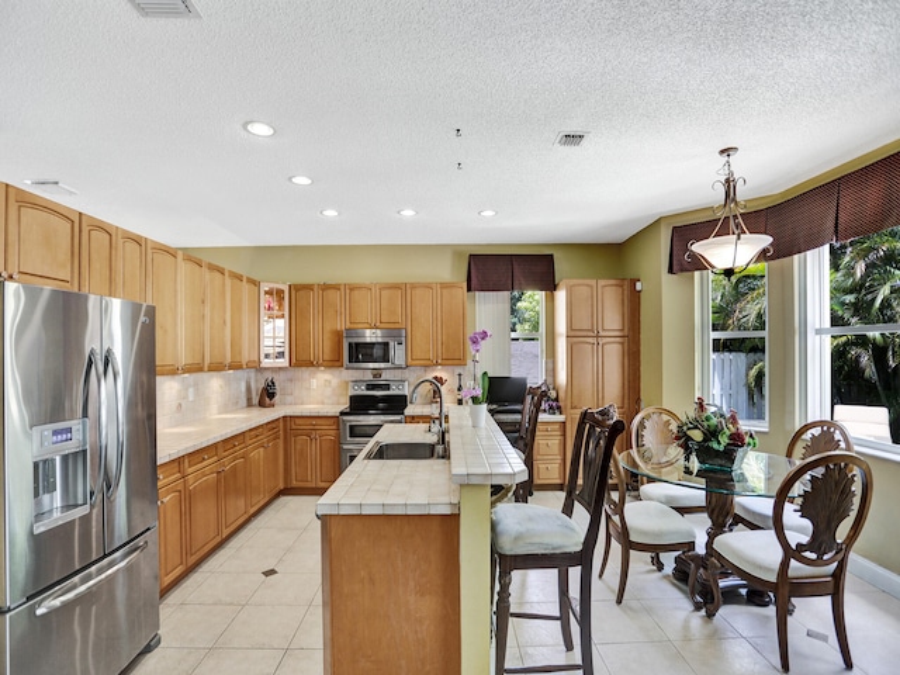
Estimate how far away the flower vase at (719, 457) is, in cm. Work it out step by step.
Endpoints: (692, 450), (738, 453)
Physical size ≈ 26.5 cm
Size in the image = √((738 − 692)² + (453 − 450)²) = 46 px
Focal length ≈ 480 px
Depth = focal length × physical size ÷ size in the image = 480 × 26.5 ÷ 46 = 276.5 cm
